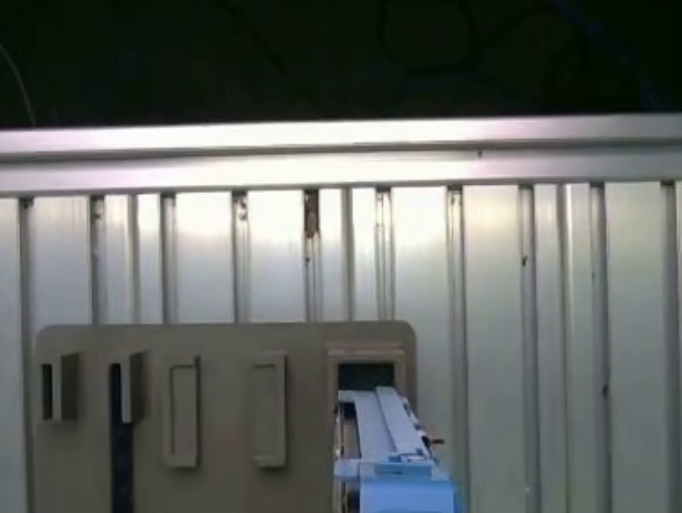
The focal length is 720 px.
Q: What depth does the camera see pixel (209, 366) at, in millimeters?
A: Approximately 386mm.
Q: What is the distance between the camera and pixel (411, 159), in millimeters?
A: Approximately 400mm.
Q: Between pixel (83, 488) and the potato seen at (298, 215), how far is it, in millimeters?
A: I can't see the potato here.
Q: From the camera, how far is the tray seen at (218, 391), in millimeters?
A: Approximately 385mm.
